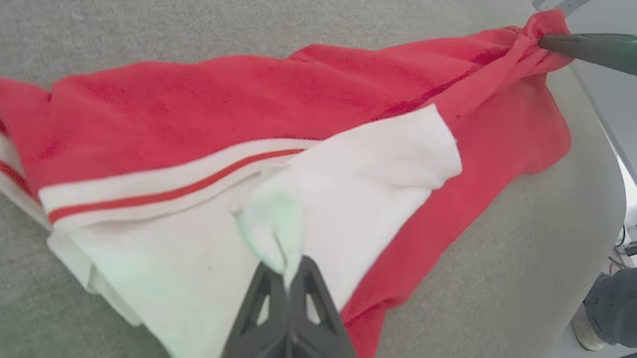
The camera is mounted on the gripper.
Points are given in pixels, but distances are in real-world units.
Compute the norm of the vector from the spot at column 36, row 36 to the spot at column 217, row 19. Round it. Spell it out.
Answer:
ten centimetres
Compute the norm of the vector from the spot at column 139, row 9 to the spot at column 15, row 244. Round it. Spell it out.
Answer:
fourteen centimetres
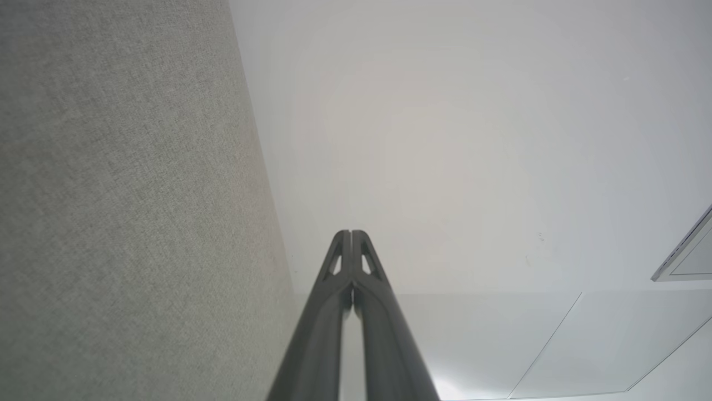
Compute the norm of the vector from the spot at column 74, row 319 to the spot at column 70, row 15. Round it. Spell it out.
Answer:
fourteen centimetres
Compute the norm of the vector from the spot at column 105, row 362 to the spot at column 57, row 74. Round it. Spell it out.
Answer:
fourteen centimetres
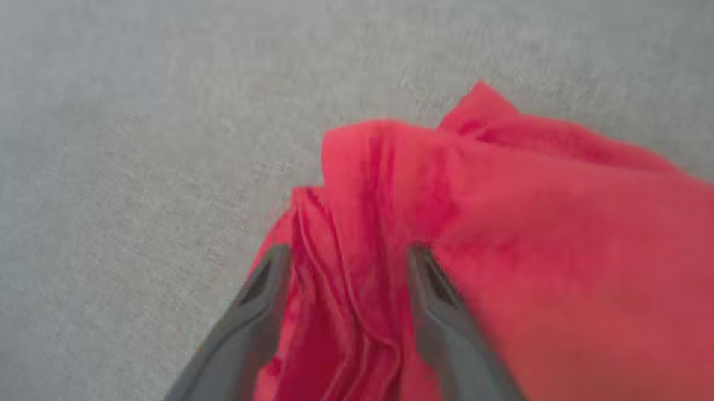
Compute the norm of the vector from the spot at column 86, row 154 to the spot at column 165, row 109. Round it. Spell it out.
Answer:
seven centimetres
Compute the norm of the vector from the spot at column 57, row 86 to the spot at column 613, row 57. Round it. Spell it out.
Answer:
thirty-five centimetres
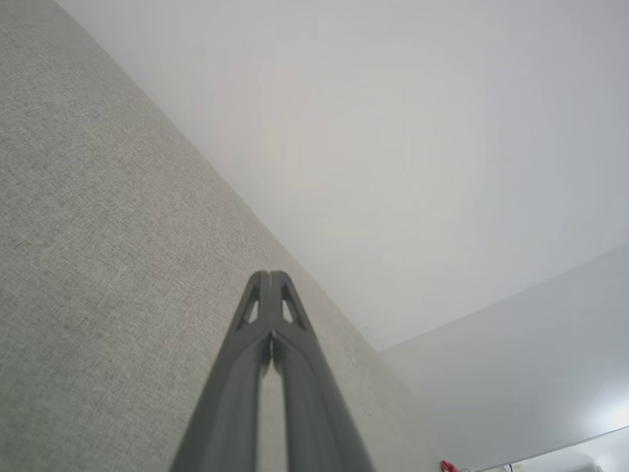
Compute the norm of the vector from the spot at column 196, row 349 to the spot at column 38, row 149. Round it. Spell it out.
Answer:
eighteen centimetres
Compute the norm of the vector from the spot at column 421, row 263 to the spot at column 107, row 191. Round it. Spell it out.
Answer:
sixty-one centimetres
